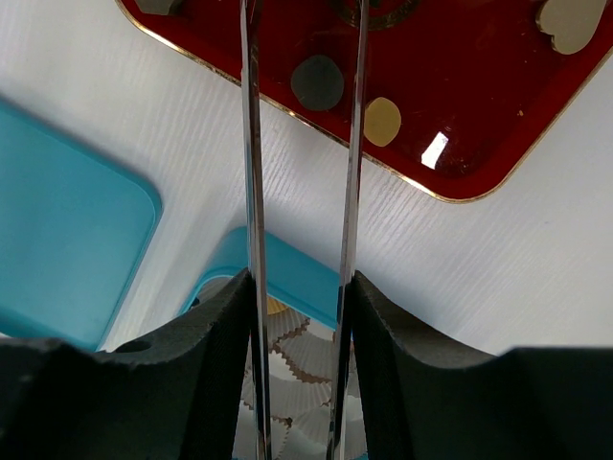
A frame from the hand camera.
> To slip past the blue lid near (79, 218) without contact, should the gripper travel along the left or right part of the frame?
right
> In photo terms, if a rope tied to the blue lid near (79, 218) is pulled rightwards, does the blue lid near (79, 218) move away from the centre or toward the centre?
toward the centre
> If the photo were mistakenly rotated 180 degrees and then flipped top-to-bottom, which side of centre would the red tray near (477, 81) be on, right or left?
left
